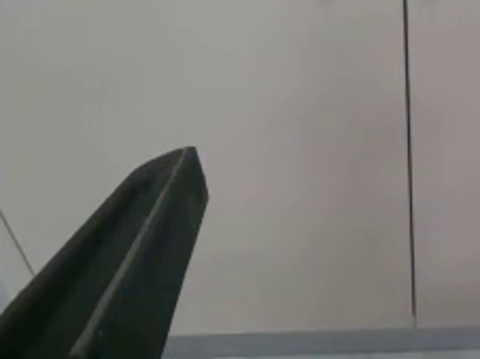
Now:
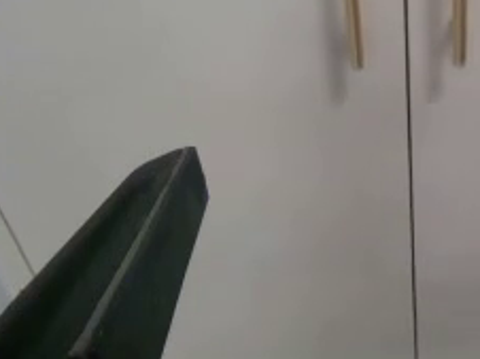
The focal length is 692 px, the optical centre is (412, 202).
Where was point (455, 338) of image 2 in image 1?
[456, 284]
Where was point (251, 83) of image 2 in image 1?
out of view
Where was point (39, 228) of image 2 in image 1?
[2, 151]
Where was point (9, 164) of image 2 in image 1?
out of view
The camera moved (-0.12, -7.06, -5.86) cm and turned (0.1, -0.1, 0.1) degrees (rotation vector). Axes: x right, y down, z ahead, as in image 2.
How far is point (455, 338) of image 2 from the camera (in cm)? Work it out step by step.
Match in image 1: (456, 284)
Lens distortion: small
With the camera's turn undone = (456, 284) rotated by (-0.1, 0.1, -0.1) degrees = (457, 285)
Shift in y = 285 − 338 = -53 px
Pixels from centre = 285 − 202 = 83 px
Depth = (focal length × move down − pixels from centre × move ahead) ÷ shift = (692 × (-7.06) − 83 × (-5.86)) ÷ (-53) = (-4885.52 − (-486.38)) ÷ (-53) = -4399.14 ÷ (-53) = 83.0 cm
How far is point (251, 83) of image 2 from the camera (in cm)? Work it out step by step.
Match in image 1: out of view, so can't triangulate
Depth by eye ≈ 58.7 cm
